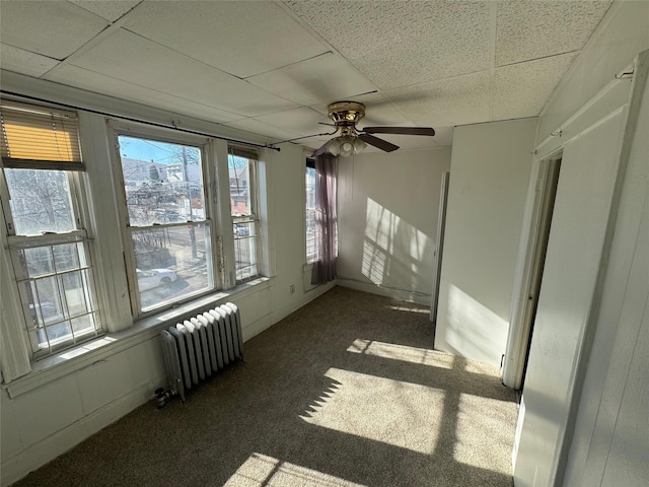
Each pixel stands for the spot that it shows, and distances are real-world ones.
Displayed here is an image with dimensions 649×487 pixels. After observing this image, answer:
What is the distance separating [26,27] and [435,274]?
12.2 feet

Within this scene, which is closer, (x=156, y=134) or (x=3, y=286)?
(x=3, y=286)

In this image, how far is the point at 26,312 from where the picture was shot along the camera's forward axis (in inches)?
63.5

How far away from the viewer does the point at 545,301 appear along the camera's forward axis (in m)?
1.34

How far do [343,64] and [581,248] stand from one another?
4.13ft

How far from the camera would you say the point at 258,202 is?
10.5ft

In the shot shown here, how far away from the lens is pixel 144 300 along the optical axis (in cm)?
225

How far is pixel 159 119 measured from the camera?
210cm

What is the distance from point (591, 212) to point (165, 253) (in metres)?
2.73

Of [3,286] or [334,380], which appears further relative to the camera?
[334,380]

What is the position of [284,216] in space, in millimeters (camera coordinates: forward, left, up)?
(3463, 523, 351)

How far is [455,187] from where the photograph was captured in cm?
254

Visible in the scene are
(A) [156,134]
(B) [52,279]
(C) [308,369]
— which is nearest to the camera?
(B) [52,279]

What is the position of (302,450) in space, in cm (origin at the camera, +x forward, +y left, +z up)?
(176, 14, -138)

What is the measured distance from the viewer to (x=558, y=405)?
3.25 ft

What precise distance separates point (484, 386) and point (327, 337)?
1.61 meters

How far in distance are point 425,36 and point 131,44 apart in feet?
4.02

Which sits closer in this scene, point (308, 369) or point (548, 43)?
point (548, 43)

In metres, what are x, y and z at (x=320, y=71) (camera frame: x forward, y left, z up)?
(1.37, 0.02, 0.89)

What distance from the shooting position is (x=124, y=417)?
79.1 inches

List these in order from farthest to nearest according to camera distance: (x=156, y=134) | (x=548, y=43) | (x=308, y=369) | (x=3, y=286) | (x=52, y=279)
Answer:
(x=308, y=369) > (x=156, y=134) > (x=52, y=279) > (x=3, y=286) > (x=548, y=43)

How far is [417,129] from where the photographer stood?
1714mm

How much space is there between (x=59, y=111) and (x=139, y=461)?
7.37 ft
